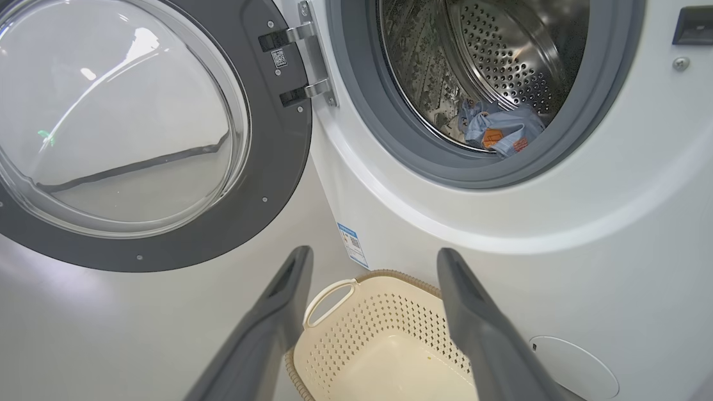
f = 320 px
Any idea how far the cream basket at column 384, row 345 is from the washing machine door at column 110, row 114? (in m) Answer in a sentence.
Measured point to point, the cream basket at column 384, row 345 and the washing machine door at column 110, row 114 are 0.528 meters apart.
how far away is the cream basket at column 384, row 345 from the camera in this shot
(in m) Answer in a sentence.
The distance between the lens and the cream basket at column 384, row 345 is 0.550 meters.
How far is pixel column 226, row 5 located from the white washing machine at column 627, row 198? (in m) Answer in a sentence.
The vector from pixel column 226, row 5 to the white washing machine at column 627, row 198 has a length of 0.443 meters.
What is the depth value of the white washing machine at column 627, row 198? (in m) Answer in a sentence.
The white washing machine at column 627, row 198 appears at a camera distance of 0.236 meters.
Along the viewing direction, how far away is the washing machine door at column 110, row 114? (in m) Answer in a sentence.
The scene depth at the washing machine door at column 110, row 114 is 0.370 meters.
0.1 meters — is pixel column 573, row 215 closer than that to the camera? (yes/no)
No.
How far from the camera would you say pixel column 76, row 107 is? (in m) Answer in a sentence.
Pixel column 76, row 107 lies at roughly 0.355 meters from the camera.
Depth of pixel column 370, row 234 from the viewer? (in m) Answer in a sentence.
From the lens, pixel column 370, row 234 is about 0.580 meters away.
